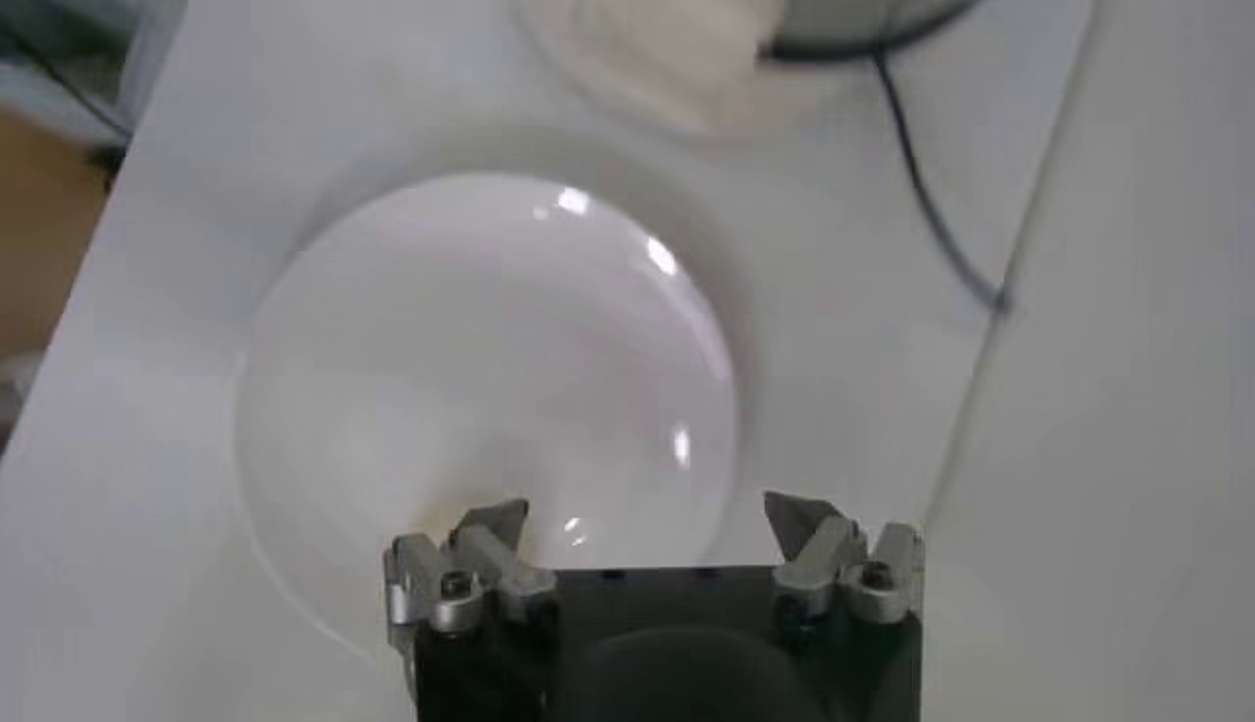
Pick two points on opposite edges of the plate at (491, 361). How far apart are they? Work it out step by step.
Real span ≈ 31.7 cm
Edges: (239, 476), (717, 322)
Span in the image = √((717 - 239)² + (476 - 322)²) = 502 px
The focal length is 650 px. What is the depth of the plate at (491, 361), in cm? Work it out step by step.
Depth = focal length × real span / span in the image = 650 × 31.7 / 502 = 41.0 cm
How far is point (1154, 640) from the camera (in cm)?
55.6
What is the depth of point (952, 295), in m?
0.505
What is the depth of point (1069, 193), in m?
0.524
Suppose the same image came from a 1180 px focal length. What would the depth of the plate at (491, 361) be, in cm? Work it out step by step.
Depth = focal length × real span / span in the image = 1180 × 31.7 / 502 = 74.5 cm
